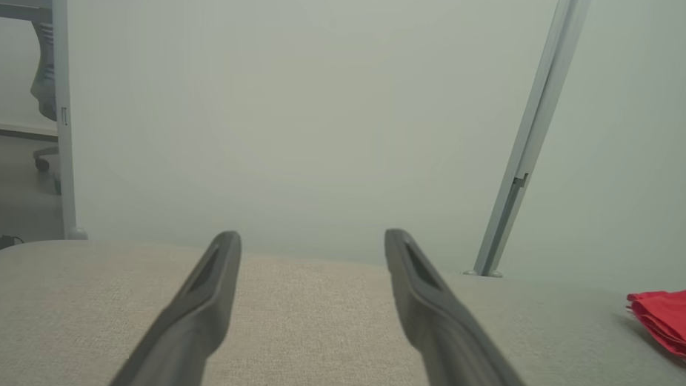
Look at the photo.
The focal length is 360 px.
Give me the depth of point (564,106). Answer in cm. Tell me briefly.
84.7cm from the camera.
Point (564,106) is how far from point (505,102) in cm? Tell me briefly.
14.1cm or so.
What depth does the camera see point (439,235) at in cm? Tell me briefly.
I'd estimate 89.7cm.
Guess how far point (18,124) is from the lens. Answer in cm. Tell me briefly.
237.6cm, roughly.
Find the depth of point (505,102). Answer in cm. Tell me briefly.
It's 82.6cm away.
